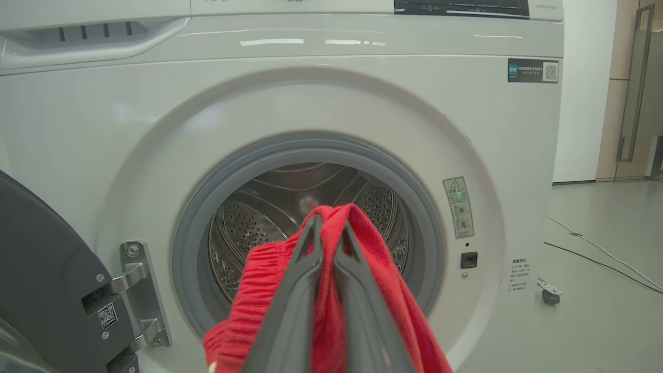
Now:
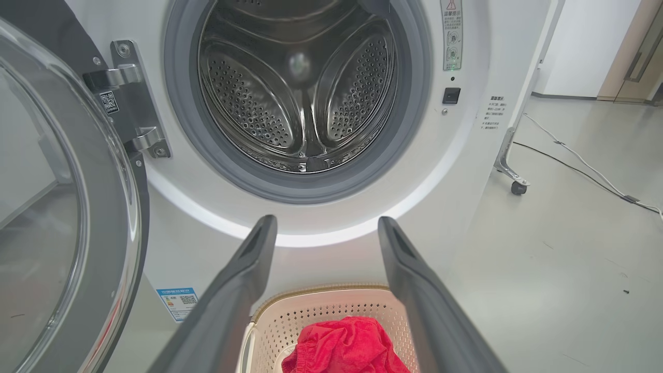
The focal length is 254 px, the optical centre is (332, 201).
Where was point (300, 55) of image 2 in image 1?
[309, 197]
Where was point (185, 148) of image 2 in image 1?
[184, 332]
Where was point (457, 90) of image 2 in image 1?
[474, 254]
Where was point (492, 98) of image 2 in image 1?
[514, 261]
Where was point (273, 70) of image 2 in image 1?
[283, 212]
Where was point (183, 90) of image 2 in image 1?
[189, 281]
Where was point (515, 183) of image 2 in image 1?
[545, 292]
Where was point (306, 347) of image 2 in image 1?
out of view
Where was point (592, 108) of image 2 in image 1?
[594, 191]
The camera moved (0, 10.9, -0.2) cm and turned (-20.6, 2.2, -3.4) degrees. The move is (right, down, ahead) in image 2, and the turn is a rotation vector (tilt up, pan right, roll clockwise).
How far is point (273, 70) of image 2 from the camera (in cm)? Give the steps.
In image 1: (283, 212)
Lens distortion: small
With the camera's turn undone = (283, 212) rotated by (20.6, -2.2, 3.4) degrees = (272, 114)
Shift in y = 114 − 70 = 44 px
Pixels from centre = 114 − 201 = -87 px
Depth = (focal length × move down − pixels from centre × move ahead) / shift = (254 × 10.9 − (-87) × (-0.2)) / 44 = (2768.6 − 17.4) / 44 = 2751.2 / 44 = 62.5 cm
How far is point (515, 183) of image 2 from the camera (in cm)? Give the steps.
In image 1: (545, 292)
Lens distortion: too large to triangulate
Estimated depth ≈ 102.6 cm
